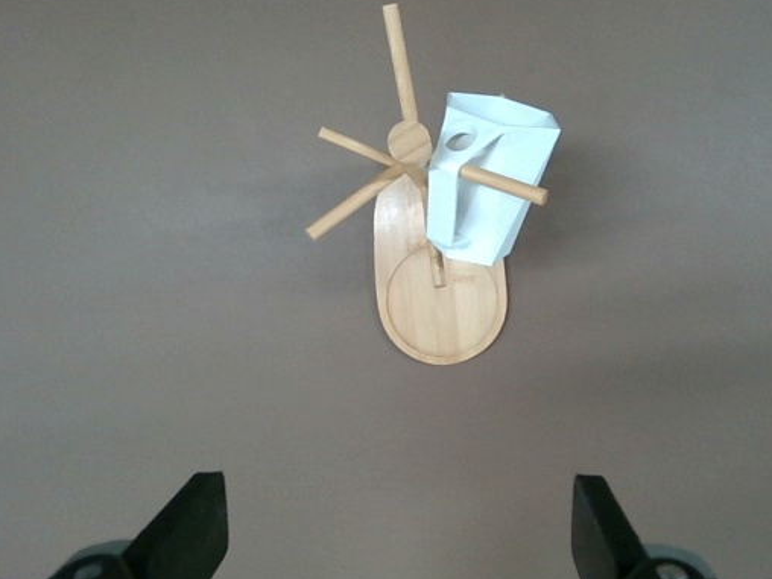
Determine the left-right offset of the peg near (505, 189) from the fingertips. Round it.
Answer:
5 centimetres to the right
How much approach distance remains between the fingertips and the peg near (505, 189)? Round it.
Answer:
20 centimetres
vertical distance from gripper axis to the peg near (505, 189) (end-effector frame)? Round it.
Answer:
10 centimetres up
